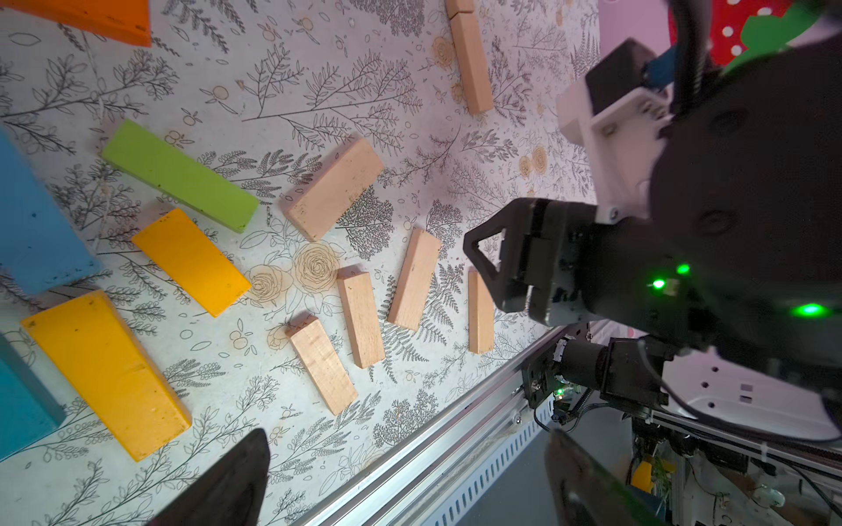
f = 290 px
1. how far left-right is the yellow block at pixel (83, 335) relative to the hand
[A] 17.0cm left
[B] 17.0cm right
[A] 17.0cm left
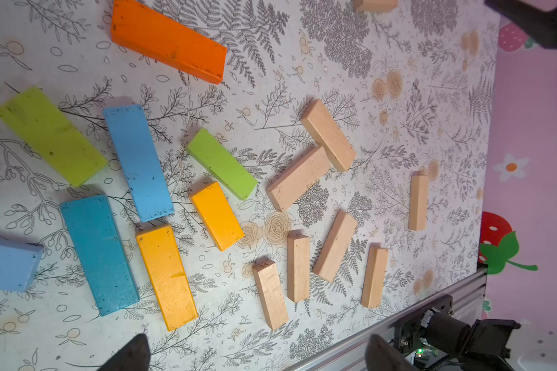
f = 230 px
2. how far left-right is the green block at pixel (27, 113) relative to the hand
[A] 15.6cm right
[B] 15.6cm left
[B] 15.6cm left
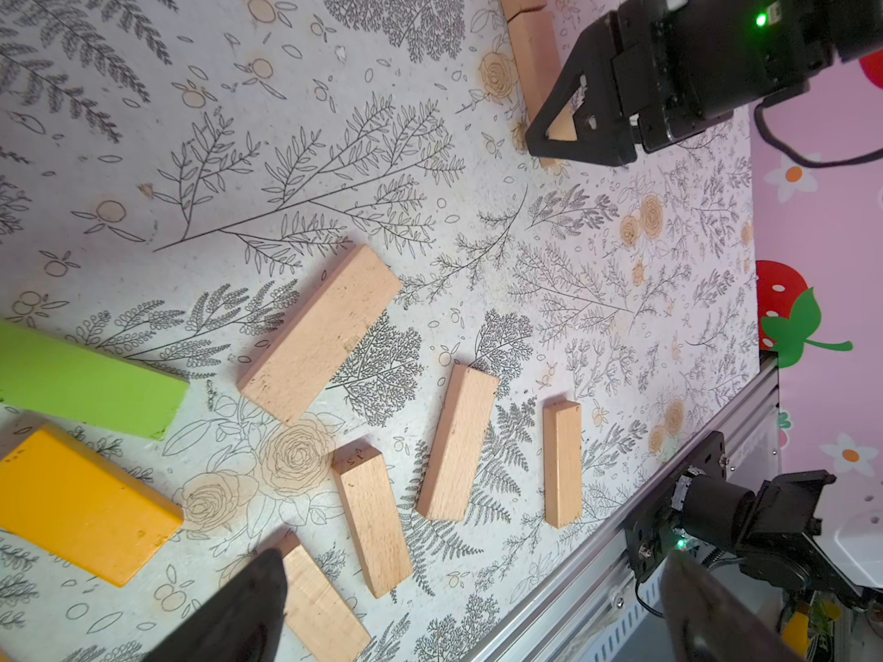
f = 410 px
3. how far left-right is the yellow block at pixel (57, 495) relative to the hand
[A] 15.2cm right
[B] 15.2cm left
[B] 15.2cm left
